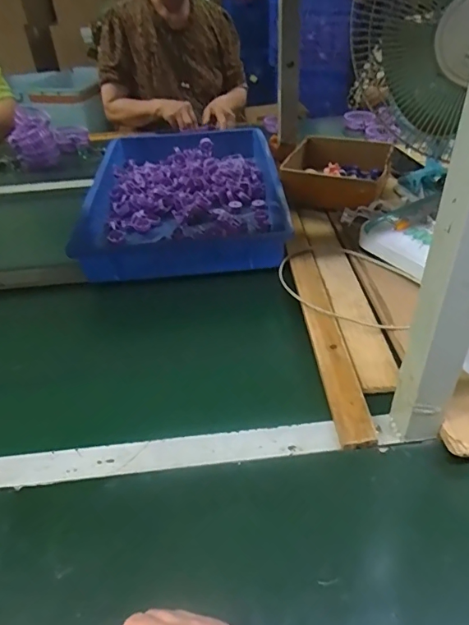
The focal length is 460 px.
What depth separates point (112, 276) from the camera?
75.6cm

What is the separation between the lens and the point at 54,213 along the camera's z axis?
3.727 feet

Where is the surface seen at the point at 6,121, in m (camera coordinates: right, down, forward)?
(-0.702, -0.586, 1.418)

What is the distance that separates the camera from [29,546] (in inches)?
17.41

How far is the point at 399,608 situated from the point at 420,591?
0.95 inches

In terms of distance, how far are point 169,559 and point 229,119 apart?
1157mm

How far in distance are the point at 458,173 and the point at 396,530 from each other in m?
0.323

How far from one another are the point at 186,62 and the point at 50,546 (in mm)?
1332

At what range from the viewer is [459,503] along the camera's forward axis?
449 millimetres

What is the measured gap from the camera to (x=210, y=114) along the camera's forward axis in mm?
1324

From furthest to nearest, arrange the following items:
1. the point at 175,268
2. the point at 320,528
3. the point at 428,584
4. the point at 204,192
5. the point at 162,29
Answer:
the point at 162,29
the point at 204,192
the point at 175,268
the point at 320,528
the point at 428,584

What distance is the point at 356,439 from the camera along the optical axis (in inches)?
19.60

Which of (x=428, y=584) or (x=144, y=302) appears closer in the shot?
(x=428, y=584)

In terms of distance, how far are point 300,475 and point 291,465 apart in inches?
0.66

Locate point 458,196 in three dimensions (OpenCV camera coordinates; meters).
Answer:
(0.168, -0.087, 0.344)

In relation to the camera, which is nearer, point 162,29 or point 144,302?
point 144,302

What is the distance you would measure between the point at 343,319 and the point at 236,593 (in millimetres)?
376

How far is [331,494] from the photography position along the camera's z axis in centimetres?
46.1

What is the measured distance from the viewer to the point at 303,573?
1.344 ft

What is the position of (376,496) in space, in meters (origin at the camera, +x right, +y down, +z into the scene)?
(0.142, 0.184, 0.458)

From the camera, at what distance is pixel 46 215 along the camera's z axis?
1146 millimetres

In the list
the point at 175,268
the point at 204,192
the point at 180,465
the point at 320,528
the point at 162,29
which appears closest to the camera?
the point at 320,528

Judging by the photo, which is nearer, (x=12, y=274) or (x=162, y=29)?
(x=12, y=274)
